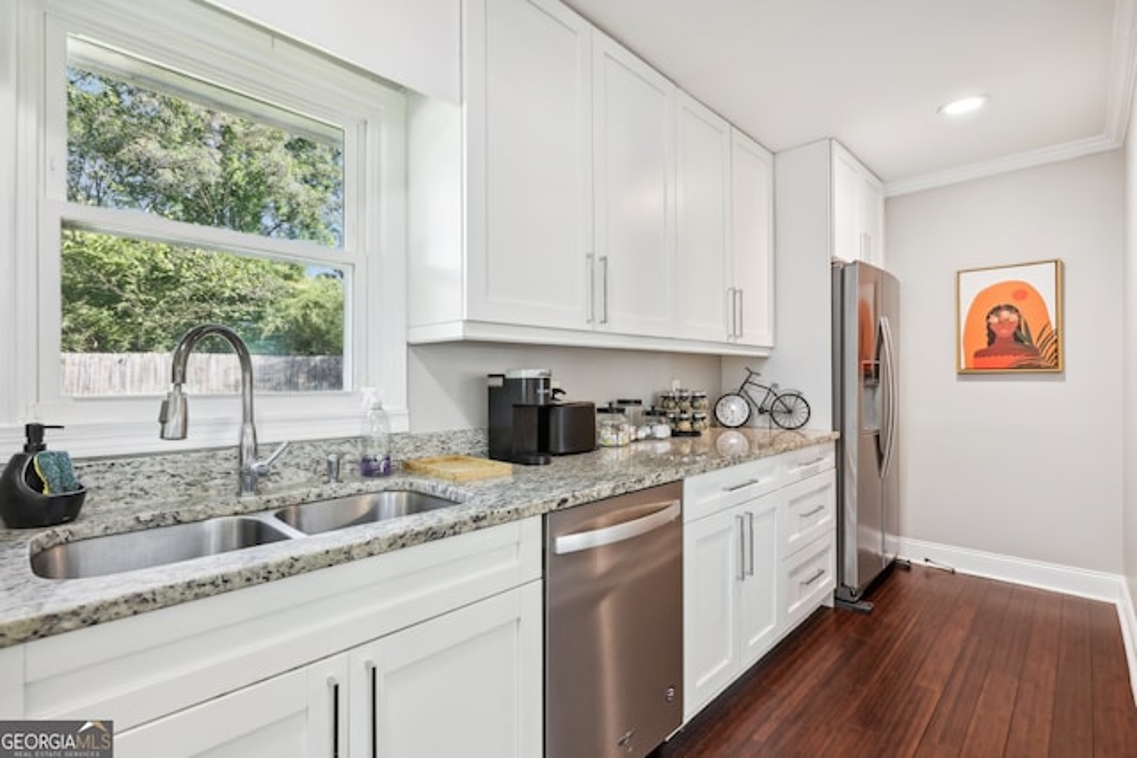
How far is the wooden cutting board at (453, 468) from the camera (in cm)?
167.6
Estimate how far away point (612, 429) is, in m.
2.37
